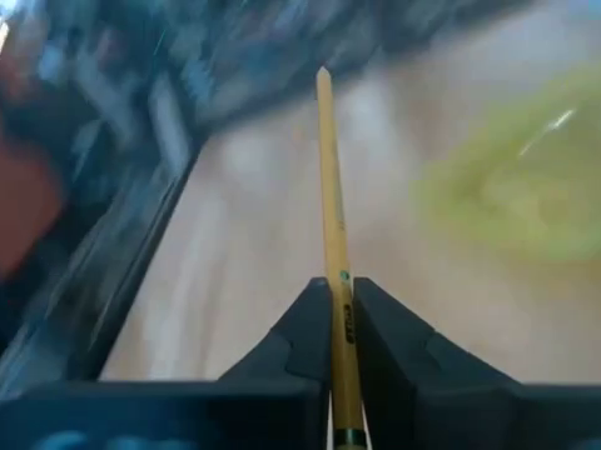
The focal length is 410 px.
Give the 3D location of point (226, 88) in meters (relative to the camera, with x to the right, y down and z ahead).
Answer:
(-0.125, -0.230, 0.675)

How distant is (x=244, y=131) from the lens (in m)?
0.581

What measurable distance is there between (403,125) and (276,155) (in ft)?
0.489

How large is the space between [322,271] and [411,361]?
21.0cm

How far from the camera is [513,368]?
166 millimetres

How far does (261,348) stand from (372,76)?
53.2cm

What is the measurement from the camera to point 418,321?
7.3 cm

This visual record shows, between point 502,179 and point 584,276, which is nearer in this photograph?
point 584,276

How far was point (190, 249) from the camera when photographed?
372 millimetres

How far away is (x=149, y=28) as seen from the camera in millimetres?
614

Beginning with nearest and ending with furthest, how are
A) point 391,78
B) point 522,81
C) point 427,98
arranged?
point 522,81
point 427,98
point 391,78

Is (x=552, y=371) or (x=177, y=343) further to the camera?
(x=177, y=343)

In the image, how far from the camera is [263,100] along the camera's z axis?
66.2cm

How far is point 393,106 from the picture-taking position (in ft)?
1.425

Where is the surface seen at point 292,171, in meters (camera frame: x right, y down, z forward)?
(-0.008, -0.054, 0.410)

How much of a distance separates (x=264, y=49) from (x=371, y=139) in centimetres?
35.5

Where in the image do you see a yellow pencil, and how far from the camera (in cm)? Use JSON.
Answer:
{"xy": [331, 188], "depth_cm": 11.3}

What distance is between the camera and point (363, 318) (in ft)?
0.265
